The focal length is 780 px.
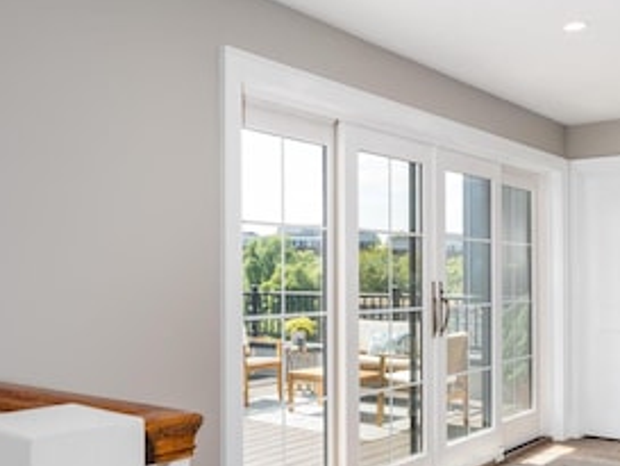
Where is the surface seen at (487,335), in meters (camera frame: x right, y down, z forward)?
(1.14, 0.66, 4.87)

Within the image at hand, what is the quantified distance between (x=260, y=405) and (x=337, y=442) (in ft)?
1.91

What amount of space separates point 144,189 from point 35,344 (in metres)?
0.65

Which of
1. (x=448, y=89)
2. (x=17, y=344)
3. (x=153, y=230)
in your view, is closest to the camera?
(x=17, y=344)

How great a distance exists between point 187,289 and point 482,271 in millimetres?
2541

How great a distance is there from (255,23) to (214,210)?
80cm

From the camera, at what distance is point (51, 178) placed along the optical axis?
2.43 meters

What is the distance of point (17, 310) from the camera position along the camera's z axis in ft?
7.57

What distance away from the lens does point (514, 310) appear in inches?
206

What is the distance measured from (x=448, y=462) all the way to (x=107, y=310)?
2590 millimetres

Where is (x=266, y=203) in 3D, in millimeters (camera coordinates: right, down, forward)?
(-178, -116, 3323)

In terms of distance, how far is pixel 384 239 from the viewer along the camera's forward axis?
4001 mm

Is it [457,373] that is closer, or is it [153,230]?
[153,230]

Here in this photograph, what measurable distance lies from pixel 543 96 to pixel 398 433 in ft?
7.61

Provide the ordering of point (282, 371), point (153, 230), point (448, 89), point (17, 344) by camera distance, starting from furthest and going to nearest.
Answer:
point (448, 89) → point (282, 371) → point (153, 230) → point (17, 344)

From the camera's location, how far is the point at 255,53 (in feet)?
10.4

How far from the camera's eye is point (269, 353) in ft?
10.8

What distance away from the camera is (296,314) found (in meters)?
3.44

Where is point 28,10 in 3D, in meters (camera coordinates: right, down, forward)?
(-0.83, -0.65, 2.43)

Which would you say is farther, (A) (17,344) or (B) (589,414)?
(B) (589,414)

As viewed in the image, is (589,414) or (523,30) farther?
(589,414)

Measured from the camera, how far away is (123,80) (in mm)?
2672

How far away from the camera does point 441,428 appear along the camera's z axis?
4333 mm
